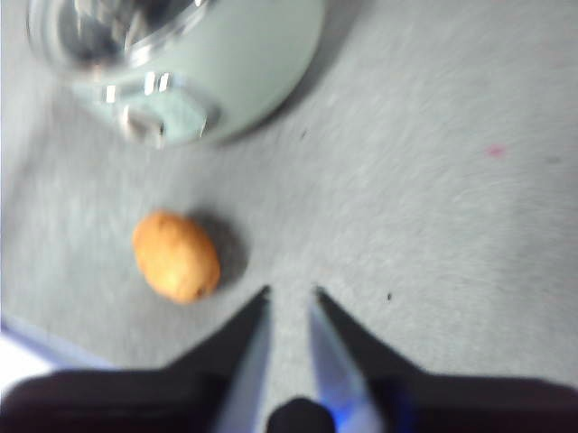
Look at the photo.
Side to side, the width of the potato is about 2.4 inches.
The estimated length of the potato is 3.3 inches.
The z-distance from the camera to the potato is 12.9 inches.
